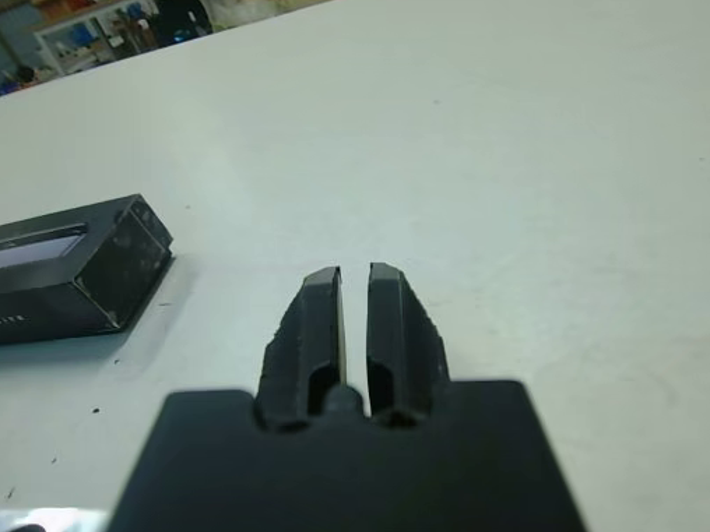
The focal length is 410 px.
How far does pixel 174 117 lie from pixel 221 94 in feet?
0.161

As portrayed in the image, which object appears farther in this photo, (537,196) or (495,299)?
(537,196)

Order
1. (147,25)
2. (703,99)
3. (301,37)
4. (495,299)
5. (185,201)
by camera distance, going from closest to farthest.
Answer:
1. (495,299)
2. (703,99)
3. (185,201)
4. (301,37)
5. (147,25)

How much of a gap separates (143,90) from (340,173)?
38.1 centimetres

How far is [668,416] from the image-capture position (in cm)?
9.1

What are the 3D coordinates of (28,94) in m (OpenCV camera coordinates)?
(-0.522, -0.275, 0.674)

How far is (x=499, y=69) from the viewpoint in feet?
0.878

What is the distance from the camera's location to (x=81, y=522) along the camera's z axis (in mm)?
106

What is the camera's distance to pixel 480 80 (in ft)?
0.866

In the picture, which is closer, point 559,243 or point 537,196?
point 559,243

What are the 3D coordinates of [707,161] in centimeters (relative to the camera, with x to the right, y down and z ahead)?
(13.0, -3.9, 15.3)

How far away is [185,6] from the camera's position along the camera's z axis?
3279 mm

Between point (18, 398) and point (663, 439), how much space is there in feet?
0.667

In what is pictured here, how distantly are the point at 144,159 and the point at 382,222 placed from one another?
22.3 centimetres

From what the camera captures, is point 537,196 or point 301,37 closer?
point 537,196

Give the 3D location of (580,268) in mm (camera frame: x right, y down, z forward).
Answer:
(71, 1, 131)

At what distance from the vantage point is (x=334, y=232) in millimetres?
181

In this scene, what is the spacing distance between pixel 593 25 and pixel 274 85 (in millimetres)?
242

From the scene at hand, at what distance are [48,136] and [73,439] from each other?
43.5 centimetres

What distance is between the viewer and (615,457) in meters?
0.088

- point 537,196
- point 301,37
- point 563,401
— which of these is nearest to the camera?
point 563,401

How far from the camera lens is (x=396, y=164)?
0.212 metres

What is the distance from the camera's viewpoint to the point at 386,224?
0.176 meters
